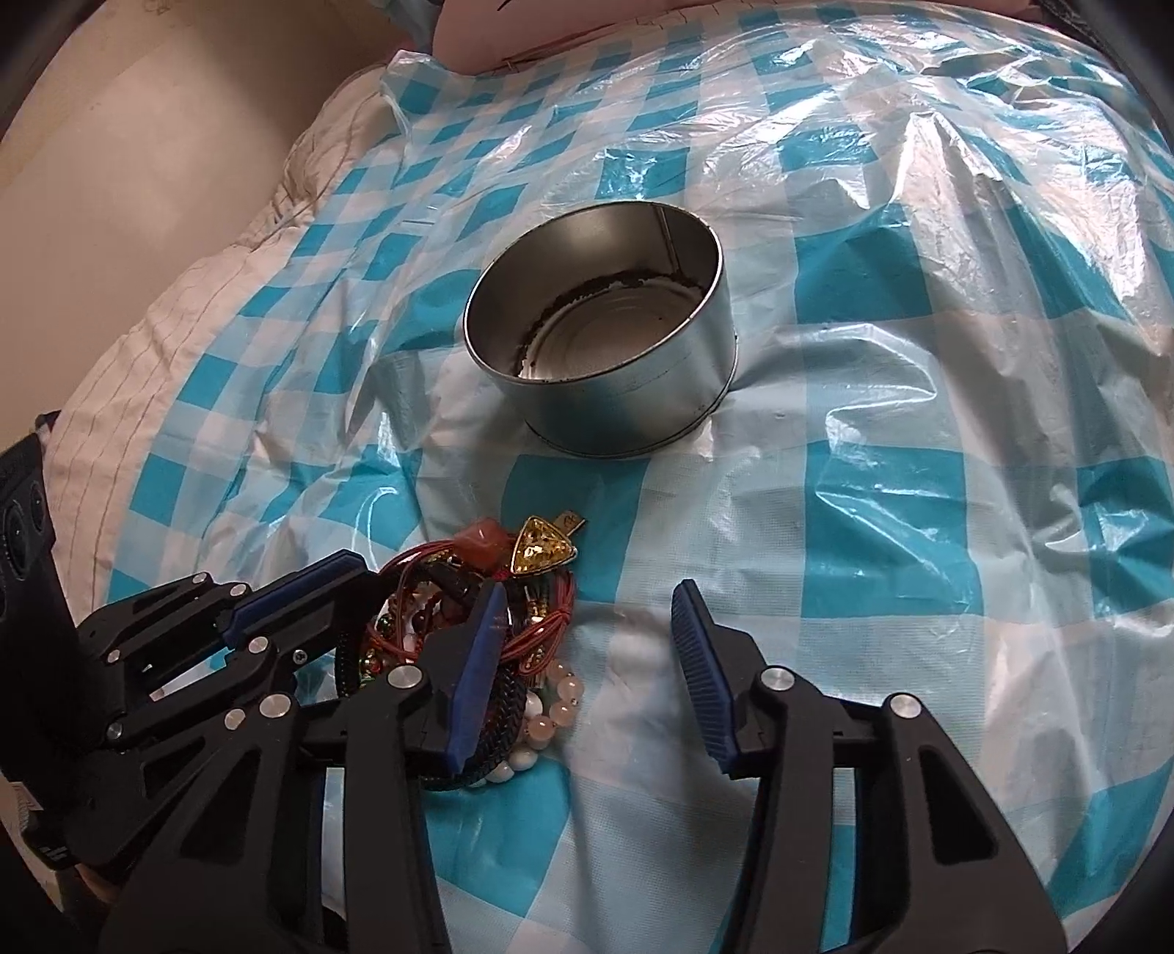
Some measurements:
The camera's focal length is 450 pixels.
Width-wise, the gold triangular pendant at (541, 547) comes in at 19 millimeters.
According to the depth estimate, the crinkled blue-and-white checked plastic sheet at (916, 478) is 113 millimeters from the camera.
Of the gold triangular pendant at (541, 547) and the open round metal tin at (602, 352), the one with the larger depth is the open round metal tin.
